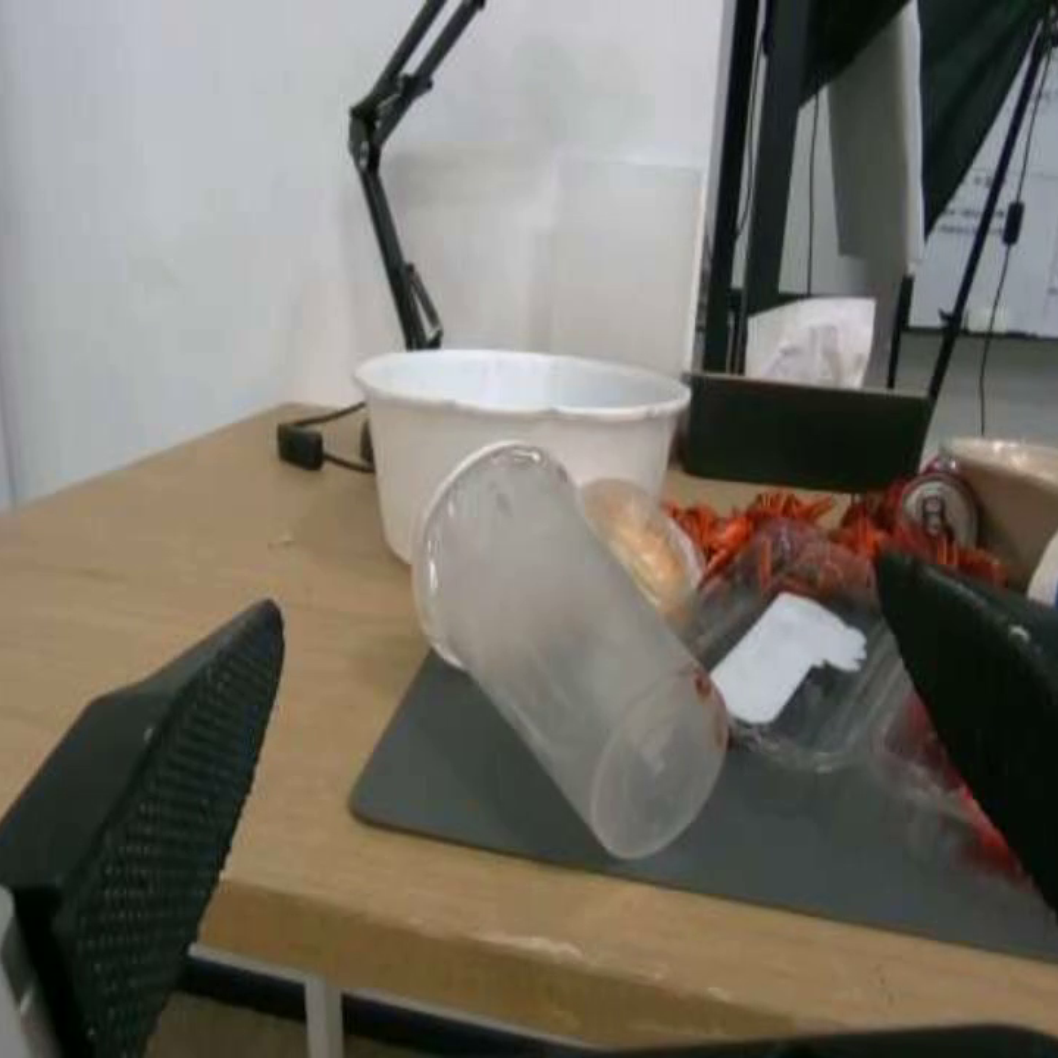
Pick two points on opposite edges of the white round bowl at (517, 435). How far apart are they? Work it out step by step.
Actual span ~ 18.8 cm
Edges: (377, 461), (686, 404)
Span in the image = sqrt((686 - 377)**2 + (461 - 404)**2) = 314 px
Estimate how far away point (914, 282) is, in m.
2.325
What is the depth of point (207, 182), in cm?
84.5
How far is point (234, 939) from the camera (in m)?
0.229
